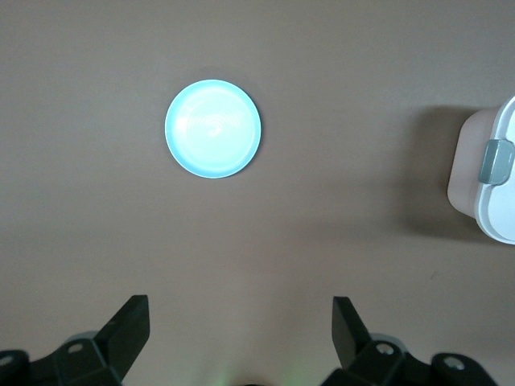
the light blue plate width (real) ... 18.3 cm.
